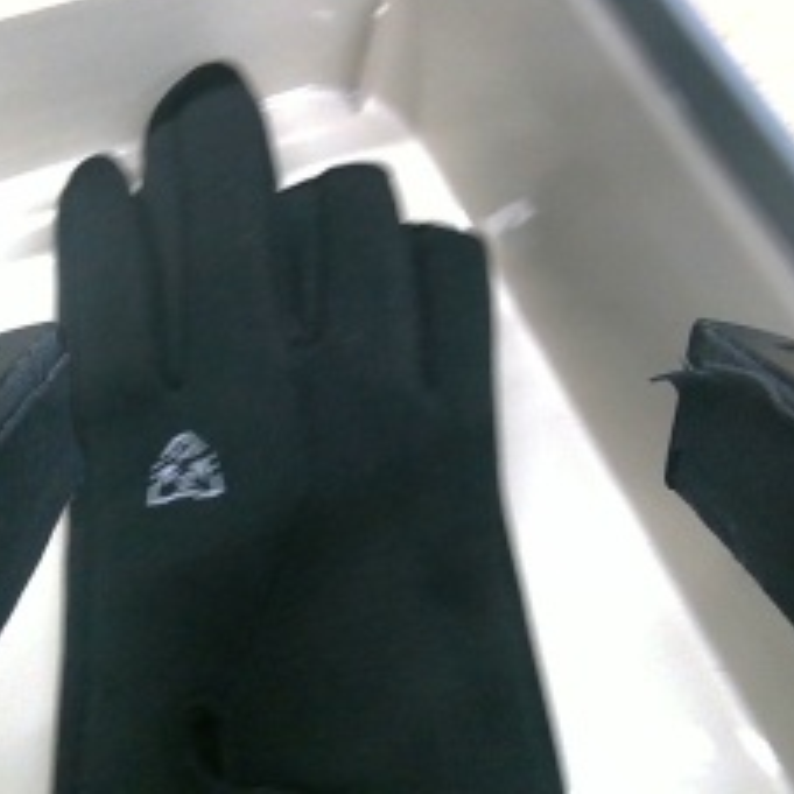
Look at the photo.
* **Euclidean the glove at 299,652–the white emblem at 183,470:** 5 cm
